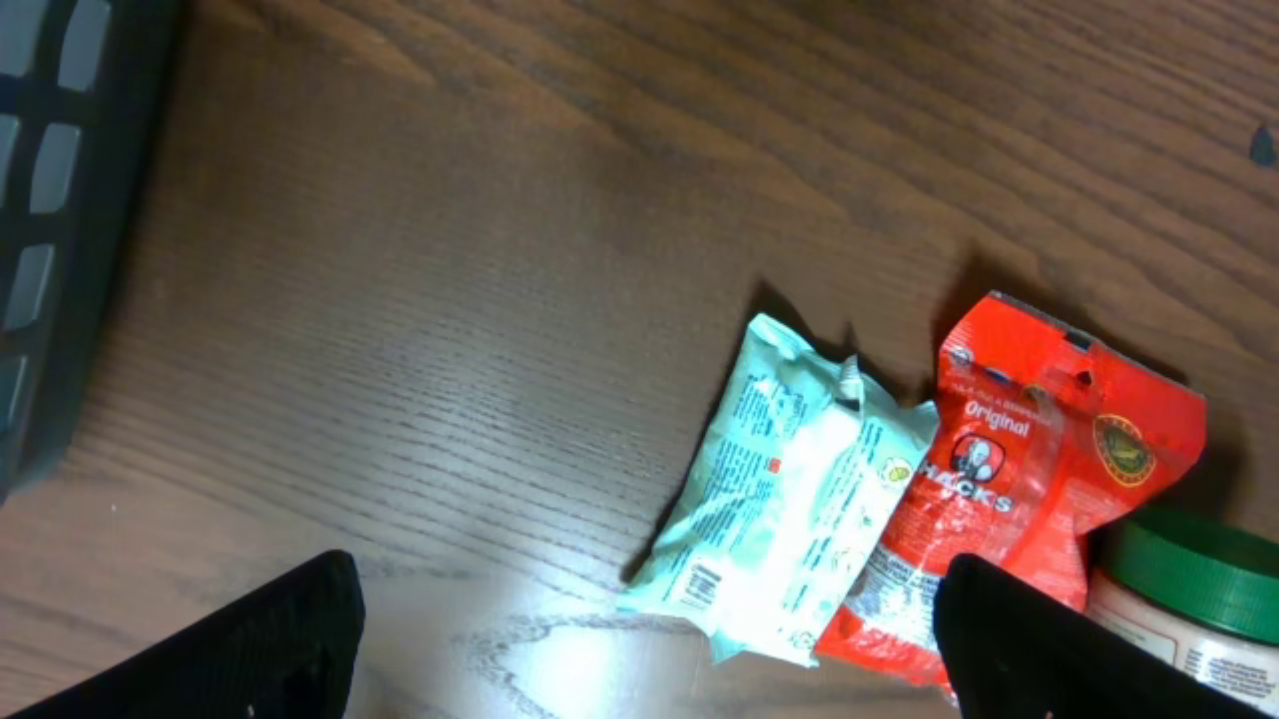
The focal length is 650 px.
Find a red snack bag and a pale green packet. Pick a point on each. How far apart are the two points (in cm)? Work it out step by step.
Red snack bag: at (1072, 430), depth ≈ 23.7 cm
Pale green packet: at (814, 448), depth ≈ 23.7 cm
Offset across the image ≈ 9.6 cm
Depth offset = 23.7 - 23.7 = 0.0 cm
Total distance = √(offset across the image² + depth offset²) = √(9.6² + 0.0²) = 9.6 cm
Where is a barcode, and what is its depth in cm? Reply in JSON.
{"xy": [704, 580], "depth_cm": 25.1}
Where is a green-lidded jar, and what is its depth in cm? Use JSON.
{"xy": [1184, 592], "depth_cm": 22.7}
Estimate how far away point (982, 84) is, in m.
0.24
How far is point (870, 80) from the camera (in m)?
0.24
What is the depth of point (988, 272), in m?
0.26
